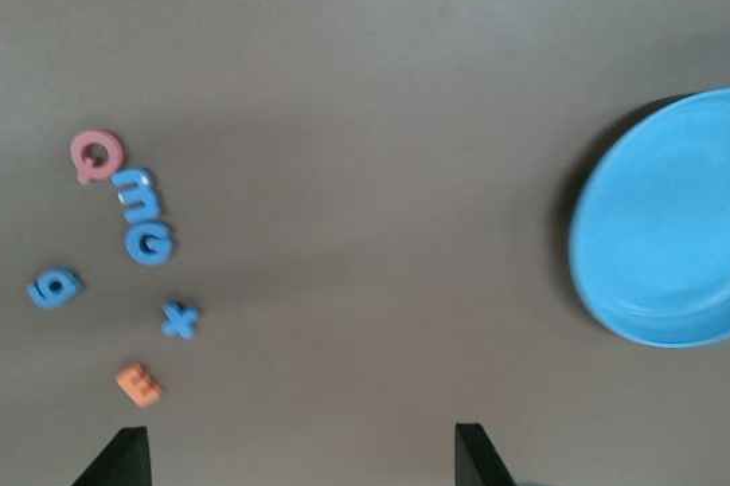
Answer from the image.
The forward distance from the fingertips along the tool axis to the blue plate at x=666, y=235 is 9 inches.
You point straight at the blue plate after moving 11 inches right and 2 inches up.
